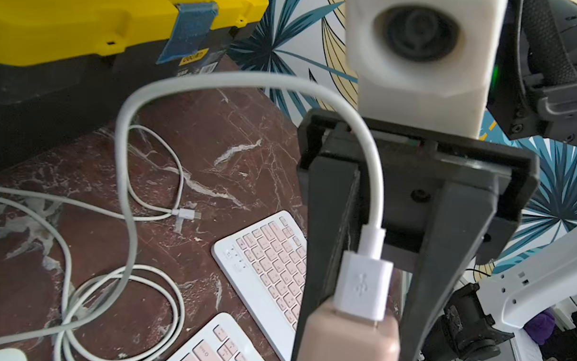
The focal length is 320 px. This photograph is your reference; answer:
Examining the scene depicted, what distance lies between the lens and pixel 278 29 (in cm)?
66.5

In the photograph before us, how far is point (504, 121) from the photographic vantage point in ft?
0.62

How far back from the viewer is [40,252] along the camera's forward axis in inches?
10.82

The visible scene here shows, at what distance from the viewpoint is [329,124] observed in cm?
14.9

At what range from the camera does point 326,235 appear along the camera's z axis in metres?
0.12

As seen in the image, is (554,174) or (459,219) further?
(554,174)

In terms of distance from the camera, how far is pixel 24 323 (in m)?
0.24

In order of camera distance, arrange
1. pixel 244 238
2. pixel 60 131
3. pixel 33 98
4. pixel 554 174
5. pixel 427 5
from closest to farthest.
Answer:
pixel 427 5 → pixel 33 98 → pixel 60 131 → pixel 244 238 → pixel 554 174

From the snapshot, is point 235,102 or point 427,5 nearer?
point 427,5

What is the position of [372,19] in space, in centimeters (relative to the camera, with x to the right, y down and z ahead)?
(1.9, -3.3, 7.2)

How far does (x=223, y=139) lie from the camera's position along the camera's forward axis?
0.50 meters

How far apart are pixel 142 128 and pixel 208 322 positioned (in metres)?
0.23

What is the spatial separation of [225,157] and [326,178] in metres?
0.37

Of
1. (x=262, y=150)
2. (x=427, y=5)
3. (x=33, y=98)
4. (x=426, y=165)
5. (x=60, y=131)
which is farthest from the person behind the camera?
(x=262, y=150)

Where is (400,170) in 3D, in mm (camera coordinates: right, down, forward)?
(44, -4, 121)

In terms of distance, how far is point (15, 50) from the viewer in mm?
197

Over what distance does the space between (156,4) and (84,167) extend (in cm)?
16.1

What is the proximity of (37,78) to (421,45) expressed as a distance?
235 millimetres

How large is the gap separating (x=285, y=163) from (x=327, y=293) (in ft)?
1.51

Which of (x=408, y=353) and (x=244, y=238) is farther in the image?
(x=244, y=238)

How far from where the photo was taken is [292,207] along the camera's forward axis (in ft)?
1.66

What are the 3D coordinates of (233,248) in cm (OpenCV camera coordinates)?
(-6.3, 7.7, 38.2)

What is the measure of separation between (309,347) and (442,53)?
0.07m
